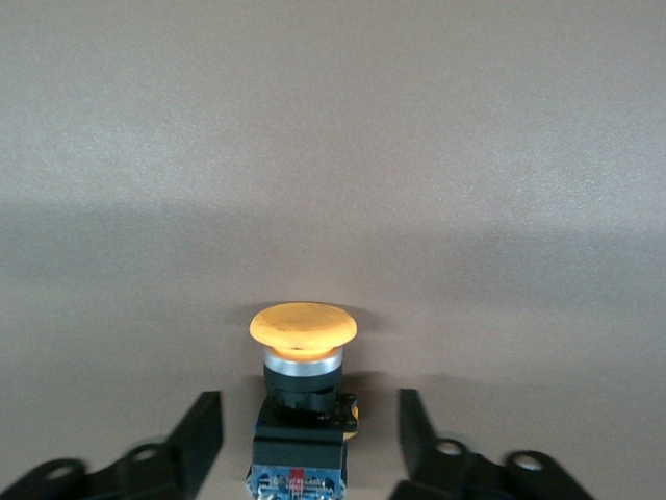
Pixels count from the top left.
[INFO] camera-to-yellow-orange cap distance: 0.144 m
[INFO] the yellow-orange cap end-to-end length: 0.039 m
